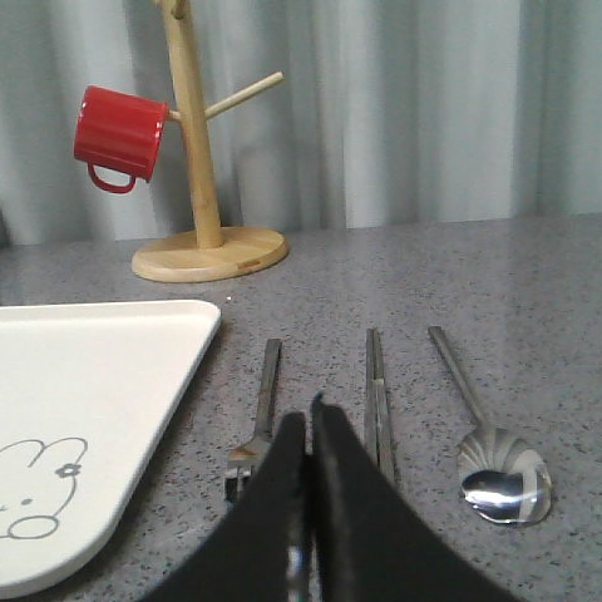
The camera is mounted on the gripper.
From the camera's view, to catch the fork handle at pixel (262, 429) before it topples sideways into the spoon at pixel (504, 477), put the support on its right or left side?
Answer: Right.
Which should a helper touch first if told to work through the objects from right to left in this photo, the spoon at pixel (504, 477) or the fork handle at pixel (262, 429)?
Answer: The spoon.
Sorting detections by x descending, would the tray at pixel (39, 406) come before or after an object sitting exactly at the image centre?
Answer: After.
Is there more horizontal room between the tray at pixel (39, 406) and the right edge of the photo than between it and the left edge?
Answer: Yes.
